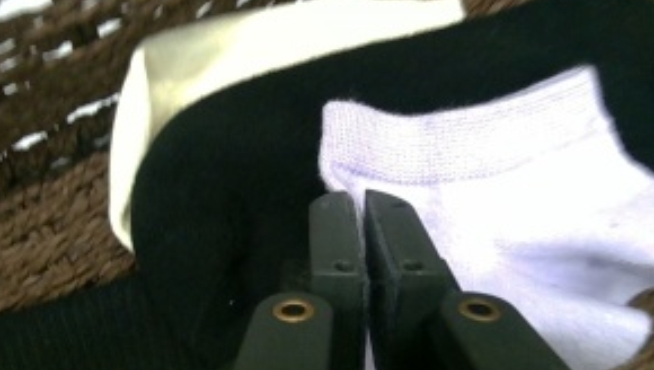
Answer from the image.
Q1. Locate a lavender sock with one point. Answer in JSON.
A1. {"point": [549, 228]}

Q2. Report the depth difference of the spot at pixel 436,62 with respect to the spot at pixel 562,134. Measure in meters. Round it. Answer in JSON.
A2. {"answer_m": 0.03}

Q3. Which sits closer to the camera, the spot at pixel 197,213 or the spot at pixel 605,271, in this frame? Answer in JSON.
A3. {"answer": "spot at pixel 605,271"}

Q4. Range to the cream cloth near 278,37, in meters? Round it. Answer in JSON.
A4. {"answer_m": 0.14}

